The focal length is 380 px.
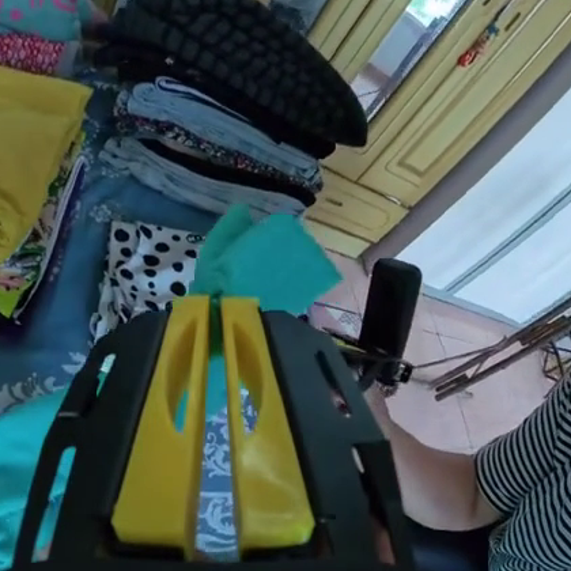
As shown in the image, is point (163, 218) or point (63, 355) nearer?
point (63, 355)

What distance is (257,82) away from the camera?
39.71 inches

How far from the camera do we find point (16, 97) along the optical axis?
70.8 cm

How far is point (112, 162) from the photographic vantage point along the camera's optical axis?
1221 millimetres

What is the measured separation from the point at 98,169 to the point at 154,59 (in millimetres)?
435

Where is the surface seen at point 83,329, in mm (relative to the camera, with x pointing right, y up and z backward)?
(-531, -113, -913)

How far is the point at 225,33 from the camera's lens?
0.884 m

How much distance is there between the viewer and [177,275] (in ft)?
3.482

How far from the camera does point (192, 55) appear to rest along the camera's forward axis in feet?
3.020

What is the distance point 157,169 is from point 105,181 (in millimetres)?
183

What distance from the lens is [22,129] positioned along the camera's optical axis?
630mm

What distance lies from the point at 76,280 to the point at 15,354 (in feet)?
0.948

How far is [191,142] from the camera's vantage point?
3.997ft

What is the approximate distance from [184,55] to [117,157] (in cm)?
47.4

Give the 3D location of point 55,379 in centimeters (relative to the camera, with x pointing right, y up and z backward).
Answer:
(-55.0, -22.5, -79.0)

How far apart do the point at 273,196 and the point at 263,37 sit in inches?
21.92

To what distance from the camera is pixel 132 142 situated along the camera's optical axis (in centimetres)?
120.2

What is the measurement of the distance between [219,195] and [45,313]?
712 mm

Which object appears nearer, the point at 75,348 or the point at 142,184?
the point at 75,348

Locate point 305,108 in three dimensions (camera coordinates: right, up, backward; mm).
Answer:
(73, 528, -1094)
